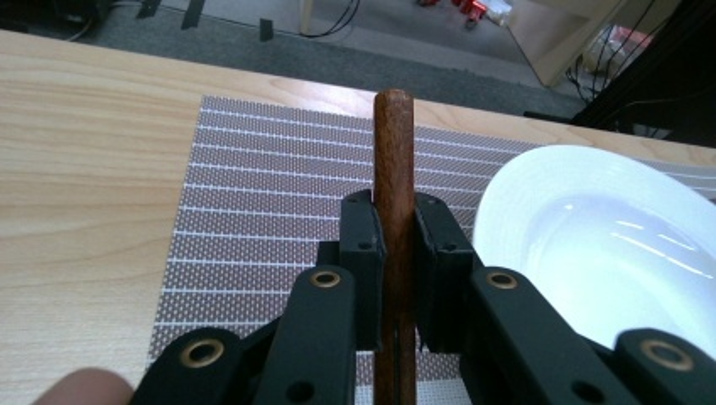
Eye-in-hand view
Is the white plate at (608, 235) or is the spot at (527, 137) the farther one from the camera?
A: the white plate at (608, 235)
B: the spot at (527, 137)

B

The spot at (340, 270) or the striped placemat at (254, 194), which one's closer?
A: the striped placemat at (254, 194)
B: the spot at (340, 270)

B

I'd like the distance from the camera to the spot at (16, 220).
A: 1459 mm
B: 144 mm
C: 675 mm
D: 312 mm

B

